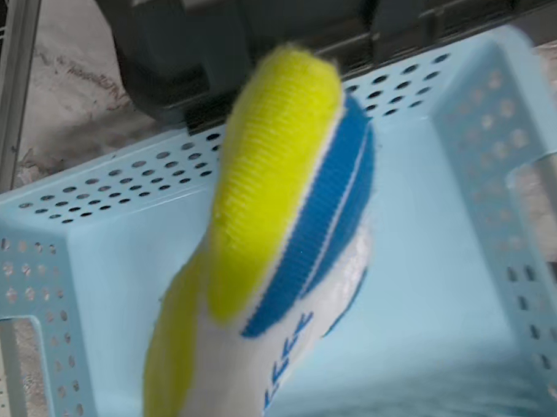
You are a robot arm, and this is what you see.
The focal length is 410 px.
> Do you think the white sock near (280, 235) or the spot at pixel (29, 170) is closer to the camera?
the white sock near (280, 235)
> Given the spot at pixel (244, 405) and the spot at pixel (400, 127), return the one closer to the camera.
the spot at pixel (244, 405)
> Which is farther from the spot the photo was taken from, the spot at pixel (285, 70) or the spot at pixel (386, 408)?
the spot at pixel (386, 408)
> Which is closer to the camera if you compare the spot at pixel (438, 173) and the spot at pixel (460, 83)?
the spot at pixel (460, 83)
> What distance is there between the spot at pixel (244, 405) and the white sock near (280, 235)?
0.035 meters
